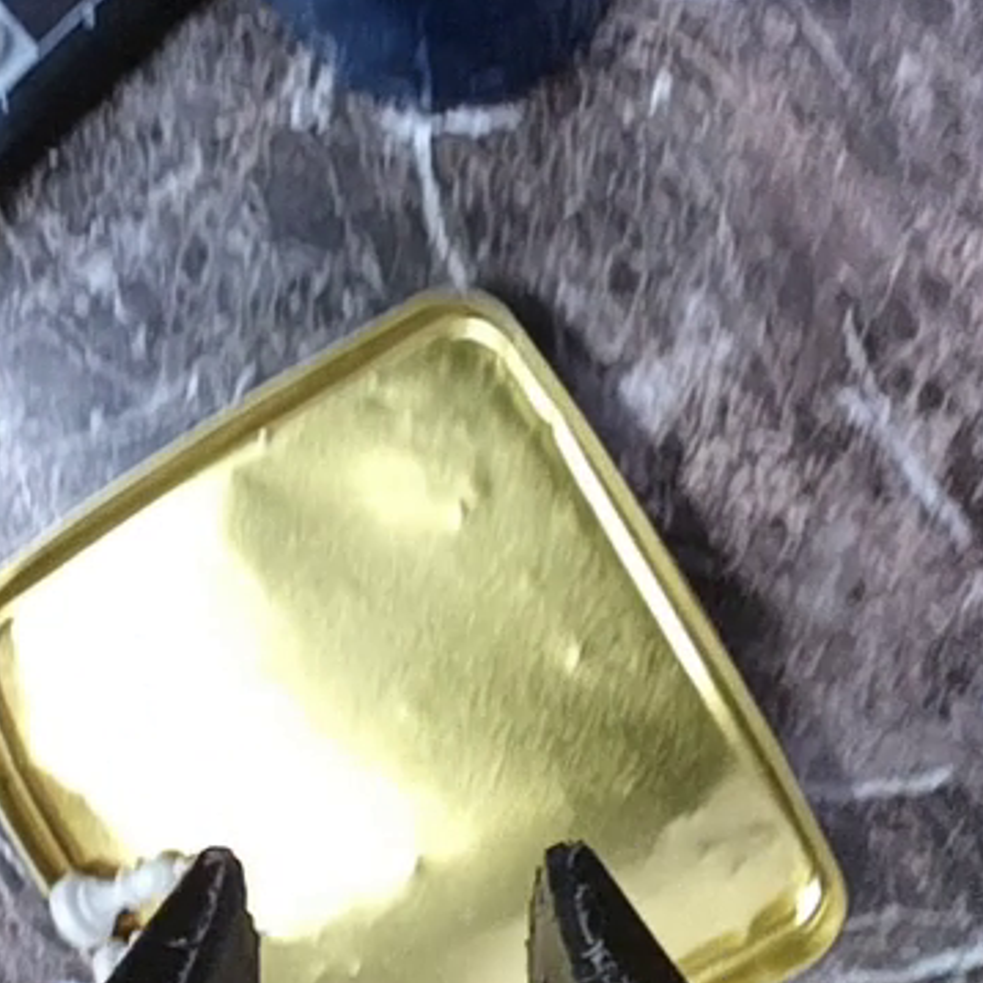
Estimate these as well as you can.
forward TCP travel left to the gold tray at column 443, row 657 ... 4 in
required lateral move for the gold tray at column 443, row 657 ... right
